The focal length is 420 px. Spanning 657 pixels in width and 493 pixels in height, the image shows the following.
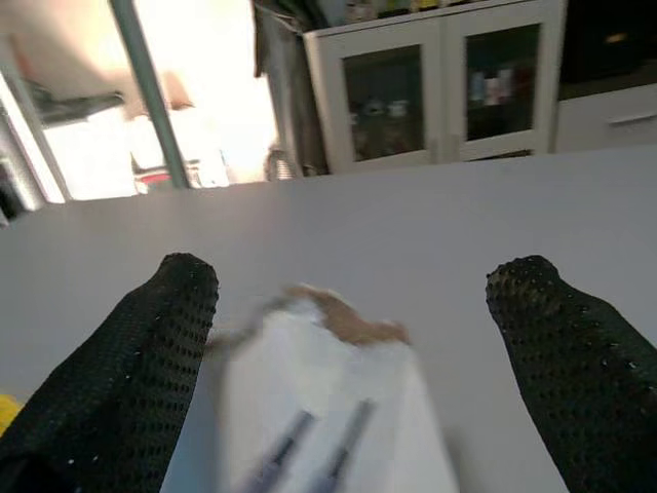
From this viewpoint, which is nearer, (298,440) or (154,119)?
(298,440)

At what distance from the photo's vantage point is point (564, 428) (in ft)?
0.240

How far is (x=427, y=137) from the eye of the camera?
1.080m

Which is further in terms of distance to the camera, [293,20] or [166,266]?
[293,20]

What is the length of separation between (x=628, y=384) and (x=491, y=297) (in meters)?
0.043

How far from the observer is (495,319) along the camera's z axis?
0.331 feet

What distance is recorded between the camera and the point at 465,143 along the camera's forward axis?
1.090 meters

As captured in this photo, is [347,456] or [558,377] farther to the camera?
[347,456]

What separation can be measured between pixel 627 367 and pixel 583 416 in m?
0.013

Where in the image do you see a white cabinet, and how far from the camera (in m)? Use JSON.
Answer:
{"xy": [431, 88], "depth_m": 1.025}

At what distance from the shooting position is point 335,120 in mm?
1043

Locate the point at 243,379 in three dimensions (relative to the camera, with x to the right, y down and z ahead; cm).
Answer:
(-2.6, 4.4, 13.1)

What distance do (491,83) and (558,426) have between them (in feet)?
3.716

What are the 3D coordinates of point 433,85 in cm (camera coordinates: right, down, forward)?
(26.4, -38.0, 102.1)

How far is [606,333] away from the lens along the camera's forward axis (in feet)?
0.218

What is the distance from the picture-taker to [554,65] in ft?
3.299

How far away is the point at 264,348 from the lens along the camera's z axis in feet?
0.446

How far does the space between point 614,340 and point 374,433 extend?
89mm
